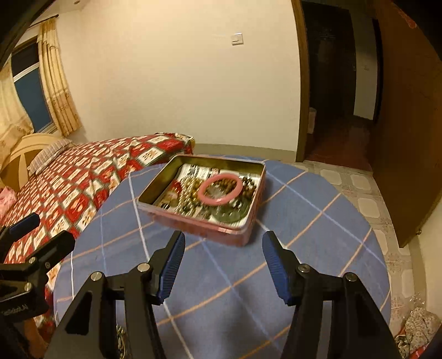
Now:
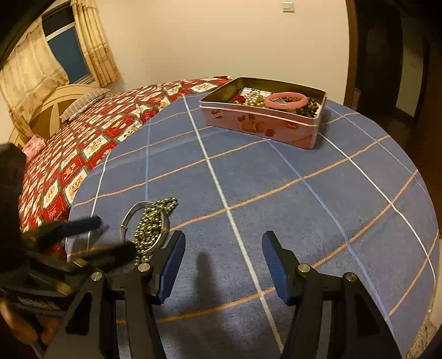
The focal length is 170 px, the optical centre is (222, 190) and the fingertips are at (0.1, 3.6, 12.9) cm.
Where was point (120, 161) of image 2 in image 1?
[82, 260]
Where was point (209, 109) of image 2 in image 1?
[146, 211]
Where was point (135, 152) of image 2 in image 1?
[93, 251]
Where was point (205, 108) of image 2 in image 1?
[142, 210]
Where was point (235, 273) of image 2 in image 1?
out of view
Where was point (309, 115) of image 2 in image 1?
[245, 201]
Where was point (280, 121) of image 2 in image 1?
[209, 229]
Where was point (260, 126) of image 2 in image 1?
[193, 229]
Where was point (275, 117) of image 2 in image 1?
[204, 226]
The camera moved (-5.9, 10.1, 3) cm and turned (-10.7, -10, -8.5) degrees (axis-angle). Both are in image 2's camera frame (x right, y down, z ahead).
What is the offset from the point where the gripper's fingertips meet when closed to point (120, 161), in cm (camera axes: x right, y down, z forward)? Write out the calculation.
Match in image 1: (82, 260)
Lens distortion: too large to triangulate
Estimated depth ≈ 26.0 cm
Right of the camera ≈ -18.2 cm
Down from the camera ≈ -5.1 cm
From the fingertips = (right, down, depth) − fingertips = (-18.2, -5.1, 26.0) − (0.1, 3.6, 12.9) = (-18.3, -8.7, 13.1) cm
Would closing now pinch that exact spot? no
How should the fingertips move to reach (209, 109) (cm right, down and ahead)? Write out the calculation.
Match in image 1: (146, 211)
Lens distortion: too large to triangulate
Estimated depth ≈ 26.1 cm
Right of the camera ≈ -2.2 cm
Down from the camera ≈ -13.4 cm
From the fingertips = (right, down, depth) − fingertips = (-2.2, -13.4, 26.1) − (0.1, 3.6, 12.9) = (-2.3, -17.0, 13.2) cm
Would closing now pinch that exact spot? no
